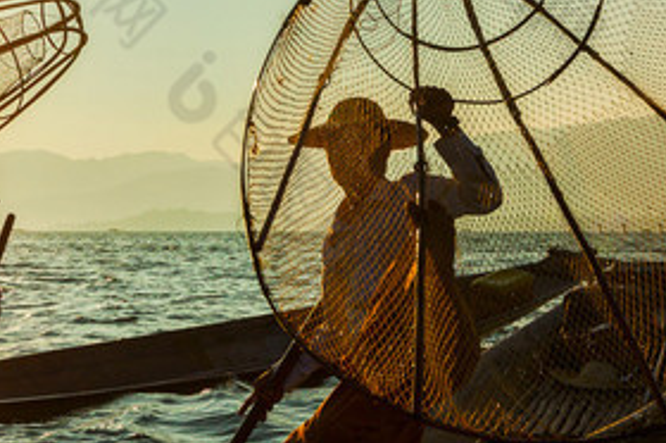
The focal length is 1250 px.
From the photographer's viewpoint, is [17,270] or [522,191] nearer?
[522,191]

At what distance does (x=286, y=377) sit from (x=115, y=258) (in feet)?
172

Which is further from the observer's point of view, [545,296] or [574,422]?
[545,296]

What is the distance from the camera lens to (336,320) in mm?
6054

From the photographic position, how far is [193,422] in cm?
994

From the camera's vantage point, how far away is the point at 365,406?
244 inches

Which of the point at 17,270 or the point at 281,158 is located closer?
the point at 281,158

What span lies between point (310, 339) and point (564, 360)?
2.21m

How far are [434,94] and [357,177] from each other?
0.55 meters

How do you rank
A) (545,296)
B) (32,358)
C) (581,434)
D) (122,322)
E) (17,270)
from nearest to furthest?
(581,434), (545,296), (32,358), (122,322), (17,270)

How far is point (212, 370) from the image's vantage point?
38.8ft

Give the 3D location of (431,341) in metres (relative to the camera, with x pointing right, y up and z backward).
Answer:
(0.46, -0.56, -5.92)

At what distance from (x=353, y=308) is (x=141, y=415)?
183 inches

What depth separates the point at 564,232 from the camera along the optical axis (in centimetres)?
634

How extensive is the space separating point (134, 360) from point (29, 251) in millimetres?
60726

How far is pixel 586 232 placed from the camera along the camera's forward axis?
6.27 meters

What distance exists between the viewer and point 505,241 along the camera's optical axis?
6.73 metres

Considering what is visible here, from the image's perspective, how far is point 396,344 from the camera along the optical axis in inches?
232

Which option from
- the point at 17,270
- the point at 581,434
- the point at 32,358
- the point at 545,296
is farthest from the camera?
the point at 17,270

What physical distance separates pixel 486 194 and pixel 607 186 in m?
1.09

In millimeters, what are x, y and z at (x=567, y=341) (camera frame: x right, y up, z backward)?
(1378, -704, -7521)

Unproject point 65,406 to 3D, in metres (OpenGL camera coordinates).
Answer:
(-2.22, -1.53, -10.39)

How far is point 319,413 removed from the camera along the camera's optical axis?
628 cm
